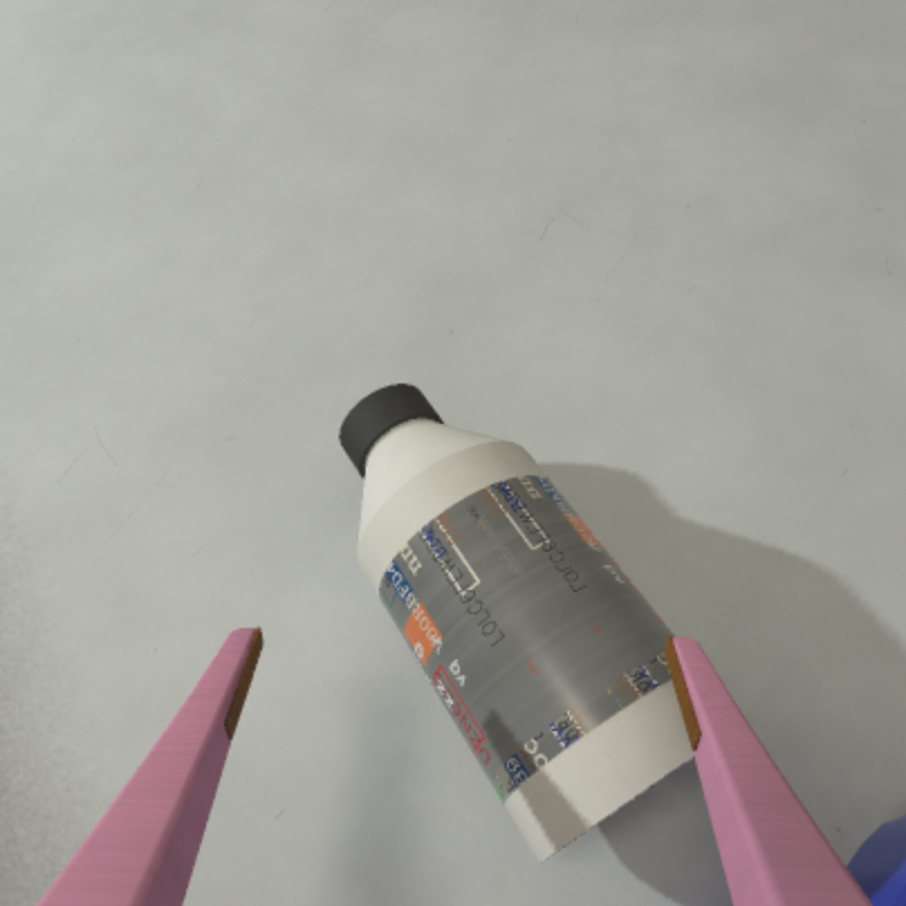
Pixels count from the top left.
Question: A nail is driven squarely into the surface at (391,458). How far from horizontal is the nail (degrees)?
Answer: 51

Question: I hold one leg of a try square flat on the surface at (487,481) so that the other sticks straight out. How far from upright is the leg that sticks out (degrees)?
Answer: 16

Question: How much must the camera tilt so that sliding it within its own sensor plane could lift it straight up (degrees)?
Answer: 58

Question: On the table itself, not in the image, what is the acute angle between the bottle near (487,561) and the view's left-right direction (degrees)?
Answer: 59

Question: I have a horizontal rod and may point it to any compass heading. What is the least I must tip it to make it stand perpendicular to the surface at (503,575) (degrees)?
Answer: 84

